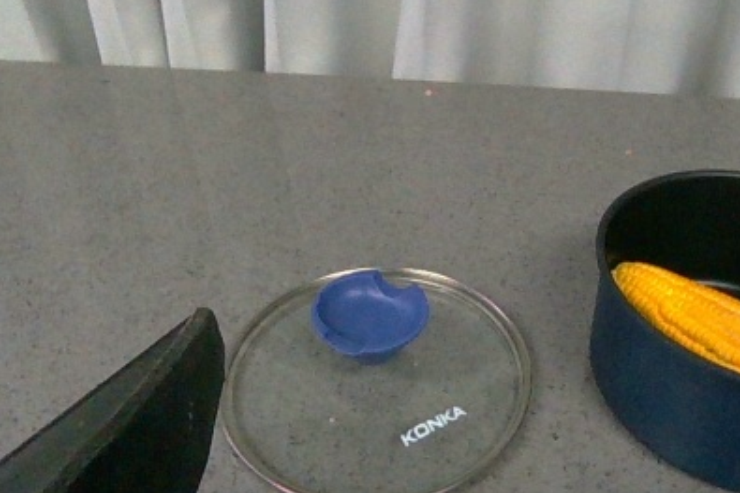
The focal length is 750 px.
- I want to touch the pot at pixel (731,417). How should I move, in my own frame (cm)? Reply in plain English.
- To get to the pot: 11.6 cm to the right, 18.1 cm down and 15.3 cm forward.
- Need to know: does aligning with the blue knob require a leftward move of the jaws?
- yes
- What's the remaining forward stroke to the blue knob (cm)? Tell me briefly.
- Roughly 22.8 cm.
